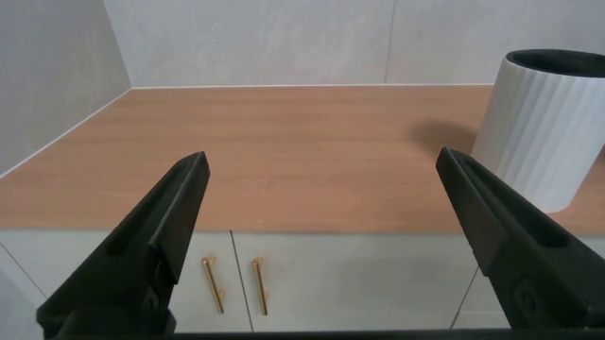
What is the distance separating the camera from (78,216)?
18.51 inches

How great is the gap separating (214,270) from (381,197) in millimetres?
316

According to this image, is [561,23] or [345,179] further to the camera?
[561,23]

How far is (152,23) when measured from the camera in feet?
2.841

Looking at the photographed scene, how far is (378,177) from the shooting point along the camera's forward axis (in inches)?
21.17

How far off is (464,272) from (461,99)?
0.518 m

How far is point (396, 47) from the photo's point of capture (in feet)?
2.910

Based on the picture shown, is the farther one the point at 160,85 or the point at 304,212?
the point at 160,85

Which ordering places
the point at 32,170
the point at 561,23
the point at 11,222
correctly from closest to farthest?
the point at 11,222 < the point at 32,170 < the point at 561,23

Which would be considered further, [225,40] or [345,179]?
[225,40]

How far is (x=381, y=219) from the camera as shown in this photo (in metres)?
0.449

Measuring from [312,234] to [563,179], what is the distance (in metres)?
0.362

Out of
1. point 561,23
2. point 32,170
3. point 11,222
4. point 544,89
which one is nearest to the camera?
point 544,89

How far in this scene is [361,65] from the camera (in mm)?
923

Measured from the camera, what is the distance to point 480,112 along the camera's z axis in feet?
2.489

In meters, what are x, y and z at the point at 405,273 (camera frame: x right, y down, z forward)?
(0.178, 0.170, 0.527)

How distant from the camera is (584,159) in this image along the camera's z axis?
401mm

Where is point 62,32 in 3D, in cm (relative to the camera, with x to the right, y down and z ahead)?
(-55.6, -33.2, 69.5)

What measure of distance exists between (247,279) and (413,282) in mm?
300

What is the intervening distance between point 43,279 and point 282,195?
505 mm

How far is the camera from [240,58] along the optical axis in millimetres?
918

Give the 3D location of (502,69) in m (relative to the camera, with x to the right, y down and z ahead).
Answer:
(0.286, -0.151, 0.430)

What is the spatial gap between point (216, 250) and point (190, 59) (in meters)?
0.670
